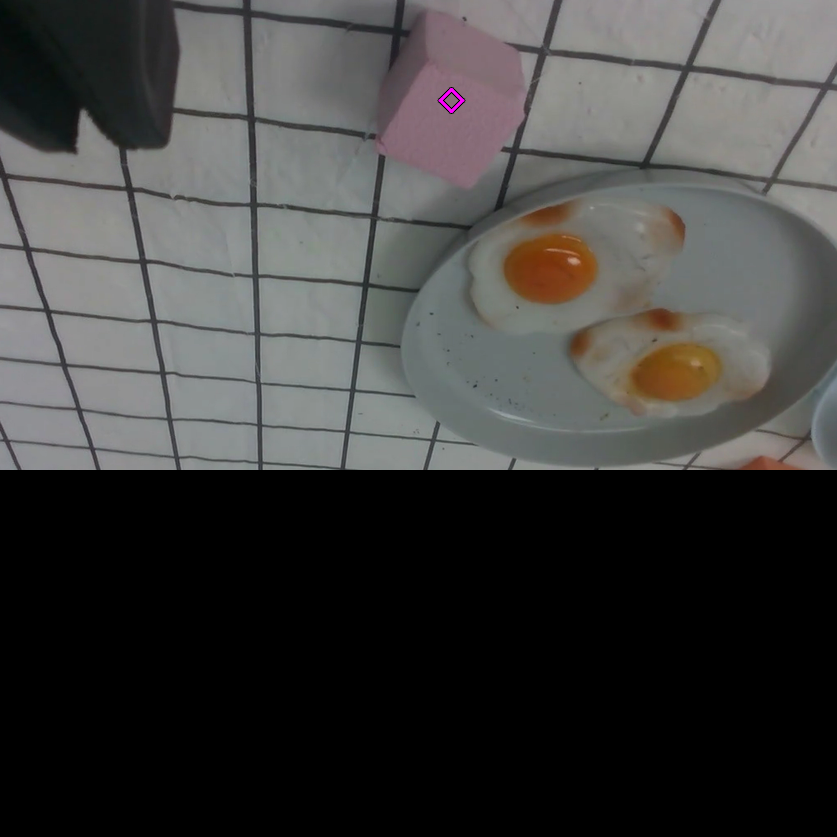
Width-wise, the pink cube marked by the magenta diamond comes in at 44 mm.
